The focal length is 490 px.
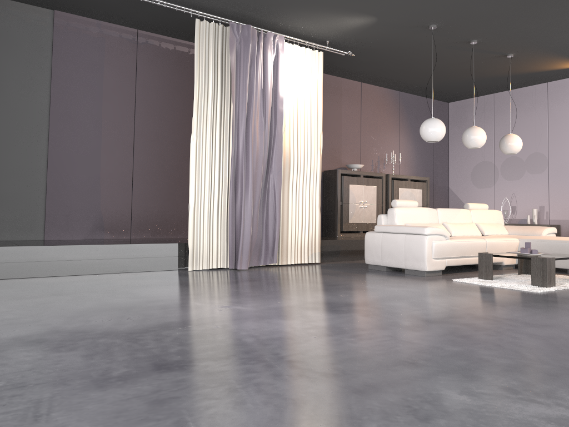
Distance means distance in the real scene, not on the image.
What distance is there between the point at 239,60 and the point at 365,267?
9.73 ft

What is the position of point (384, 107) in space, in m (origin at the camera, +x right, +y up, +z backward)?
(1.84, 1.50, -9.01)

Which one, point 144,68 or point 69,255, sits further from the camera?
point 144,68

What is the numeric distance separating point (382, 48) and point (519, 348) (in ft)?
17.4

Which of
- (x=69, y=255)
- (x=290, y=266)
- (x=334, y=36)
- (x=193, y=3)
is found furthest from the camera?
(x=334, y=36)

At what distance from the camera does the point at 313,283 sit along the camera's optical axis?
4.58 m

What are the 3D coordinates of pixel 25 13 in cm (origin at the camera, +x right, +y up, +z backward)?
(-297, 202, -564)

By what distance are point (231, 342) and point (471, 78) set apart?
729 centimetres

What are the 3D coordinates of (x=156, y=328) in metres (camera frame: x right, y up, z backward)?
(-0.70, -0.76, -2.70)

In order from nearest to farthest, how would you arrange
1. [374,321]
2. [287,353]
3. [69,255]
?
[287,353]
[374,321]
[69,255]

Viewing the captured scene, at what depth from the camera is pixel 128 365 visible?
203 cm

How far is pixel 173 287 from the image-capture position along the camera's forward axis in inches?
166

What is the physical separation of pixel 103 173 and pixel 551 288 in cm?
503

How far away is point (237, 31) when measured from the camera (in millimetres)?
5720

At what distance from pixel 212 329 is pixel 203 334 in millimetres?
119

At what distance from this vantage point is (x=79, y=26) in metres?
5.95

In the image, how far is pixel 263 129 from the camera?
5.87 meters

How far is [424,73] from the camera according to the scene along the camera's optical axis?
8.10m

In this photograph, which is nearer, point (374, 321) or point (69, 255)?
point (374, 321)

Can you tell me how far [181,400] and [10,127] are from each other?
16.1 ft

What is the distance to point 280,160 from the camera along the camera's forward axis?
601cm

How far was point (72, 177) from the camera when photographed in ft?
19.2

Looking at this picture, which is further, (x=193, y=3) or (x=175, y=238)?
(x=175, y=238)
